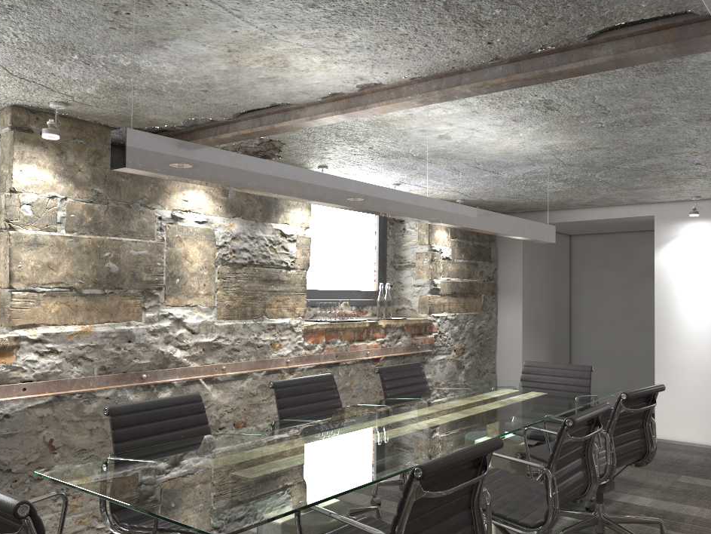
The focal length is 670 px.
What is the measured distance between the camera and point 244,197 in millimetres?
4263

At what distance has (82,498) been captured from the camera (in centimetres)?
335

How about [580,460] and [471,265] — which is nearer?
[580,460]

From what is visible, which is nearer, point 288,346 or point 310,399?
point 310,399

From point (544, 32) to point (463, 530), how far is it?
5.33ft

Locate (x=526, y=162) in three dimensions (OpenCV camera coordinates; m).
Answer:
(1.11, -0.68, 4.35)

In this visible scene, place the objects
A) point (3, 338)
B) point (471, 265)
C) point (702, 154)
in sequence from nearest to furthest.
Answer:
1. point (3, 338)
2. point (702, 154)
3. point (471, 265)

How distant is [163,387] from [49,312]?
796mm

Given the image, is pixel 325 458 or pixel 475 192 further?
pixel 475 192

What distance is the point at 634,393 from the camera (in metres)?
3.16

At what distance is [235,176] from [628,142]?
2523 millimetres

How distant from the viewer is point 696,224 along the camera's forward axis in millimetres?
5906

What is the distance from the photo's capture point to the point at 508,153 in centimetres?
408

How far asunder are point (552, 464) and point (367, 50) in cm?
166

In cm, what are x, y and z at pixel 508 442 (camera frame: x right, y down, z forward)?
(83, 95, 360)

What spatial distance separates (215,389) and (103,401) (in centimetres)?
76

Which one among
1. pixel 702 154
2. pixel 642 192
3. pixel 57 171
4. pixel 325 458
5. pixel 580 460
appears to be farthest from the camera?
pixel 642 192

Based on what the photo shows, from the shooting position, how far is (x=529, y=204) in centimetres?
631

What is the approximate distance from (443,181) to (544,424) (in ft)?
7.58

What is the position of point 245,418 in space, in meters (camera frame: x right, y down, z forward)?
(-0.70, 0.96, 4.24)

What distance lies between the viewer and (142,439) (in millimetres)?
2654

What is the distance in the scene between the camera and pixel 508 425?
2.96 m

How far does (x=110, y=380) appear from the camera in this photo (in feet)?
11.4
